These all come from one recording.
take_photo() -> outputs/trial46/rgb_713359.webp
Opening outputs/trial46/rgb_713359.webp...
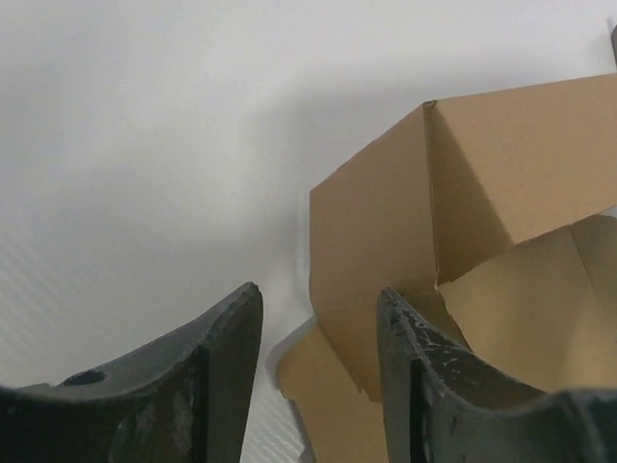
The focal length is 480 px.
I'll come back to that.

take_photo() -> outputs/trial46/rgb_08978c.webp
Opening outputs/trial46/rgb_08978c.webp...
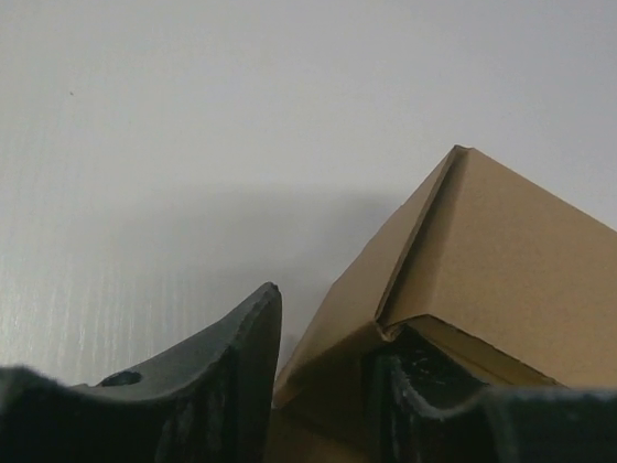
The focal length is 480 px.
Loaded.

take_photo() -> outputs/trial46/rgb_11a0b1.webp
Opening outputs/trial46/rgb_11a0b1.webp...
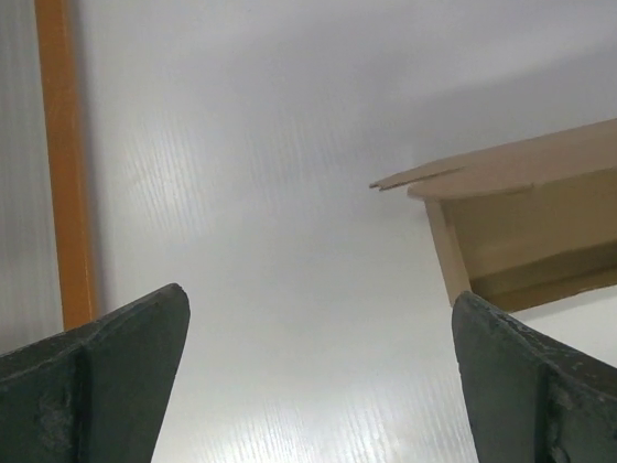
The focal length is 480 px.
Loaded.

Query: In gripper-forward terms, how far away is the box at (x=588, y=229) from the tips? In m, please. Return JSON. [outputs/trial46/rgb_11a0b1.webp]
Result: {"result_m": 0.139}
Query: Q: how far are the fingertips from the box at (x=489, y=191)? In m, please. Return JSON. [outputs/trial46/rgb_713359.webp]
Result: {"result_m": 0.060}
